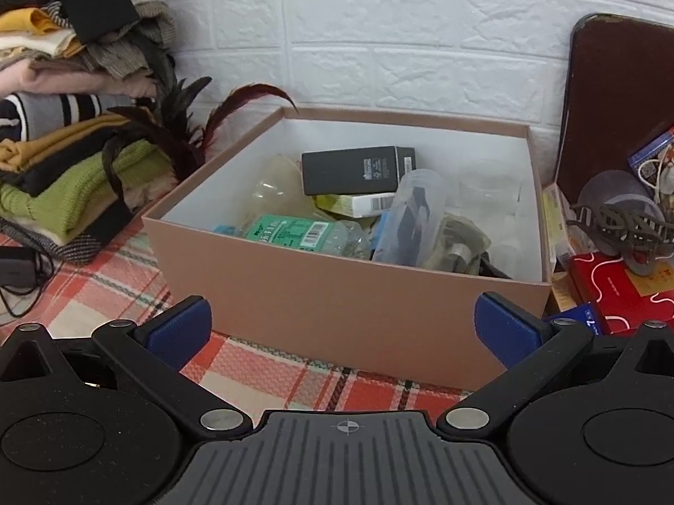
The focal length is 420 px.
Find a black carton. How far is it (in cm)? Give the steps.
Position in the image: (356, 168)
Endpoints: (357, 148), (361, 195)
Size in pixels = √((361 - 357)² + (195 - 148)²) = 47 px
Real size ≈ 4.6 cm
Depth = focal length × real size / size in pixels = 420 × 4.6 / 47 = 41.1 cm
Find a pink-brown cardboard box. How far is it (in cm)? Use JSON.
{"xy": [328, 294], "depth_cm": 27.5}
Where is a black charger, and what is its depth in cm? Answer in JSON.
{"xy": [12, 266], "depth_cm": 41.0}
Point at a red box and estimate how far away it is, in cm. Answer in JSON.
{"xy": [647, 294], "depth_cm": 27.1}
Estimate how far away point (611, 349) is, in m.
0.08
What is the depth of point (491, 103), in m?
0.43
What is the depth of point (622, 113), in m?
0.36
